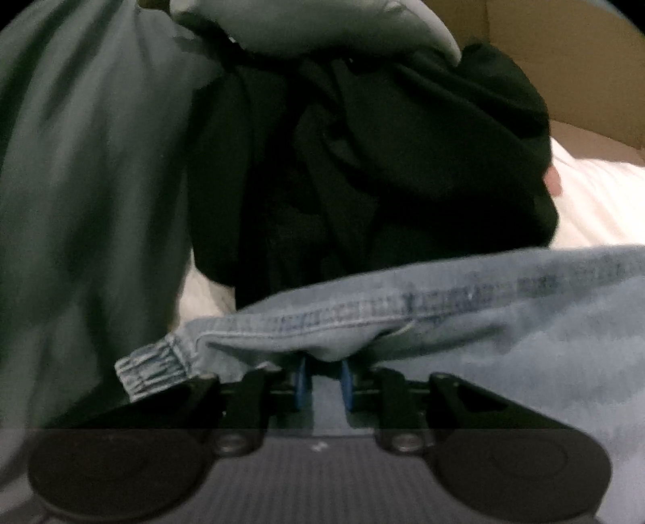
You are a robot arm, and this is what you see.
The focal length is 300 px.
Do you think the spot at (386, 460) or the gathered elastic waistband seen at (150, 367) is closer to the camera?
Answer: the spot at (386, 460)
Q: distance between the dark green garment seen at (81, 181) and the black garment seen at (383, 161), in mm?
Answer: 157 millimetres
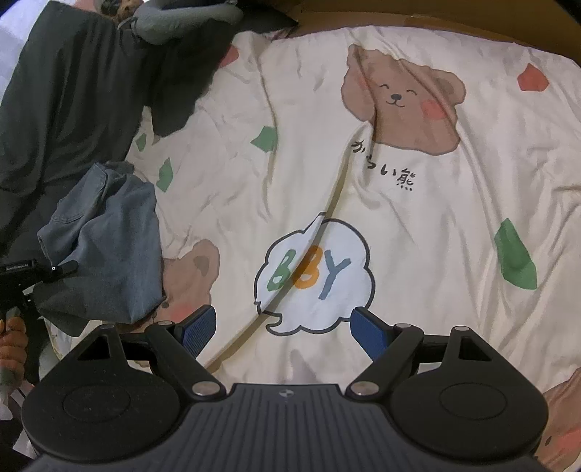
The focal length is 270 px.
Do you think the spot at (457, 349) or the bear-print bed cover seen at (418, 225) is closer to the camera?
Answer: the spot at (457, 349)
Q: distance between the spot at (258, 211) and the bear-print bed cover seen at (418, 225), in mm?
Answer: 189 millimetres
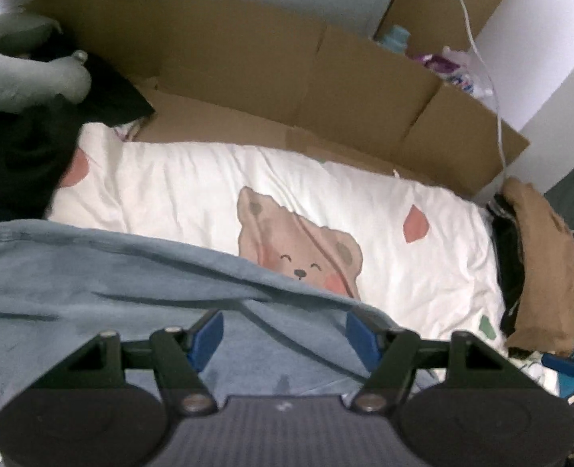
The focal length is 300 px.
Do you think the spot at (180, 366) or the spot at (213, 29) is closer to the camera?
Answer: the spot at (180, 366)
Q: distance between the white bear-print quilt seen at (287, 187) and the spot at (144, 269), in mm?
Answer: 223 millimetres
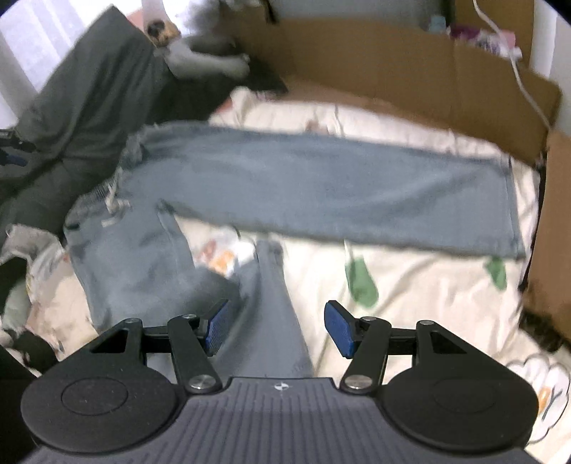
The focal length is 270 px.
Do you think the cream printed bed sheet seen at (428, 286) or the spot at (458, 191) is closer to the camera?
Answer: the cream printed bed sheet seen at (428, 286)
Q: distance between the spot at (293, 51) and the cream printed bed sheet seen at (428, 286), in mm?
Answer: 736 millimetres
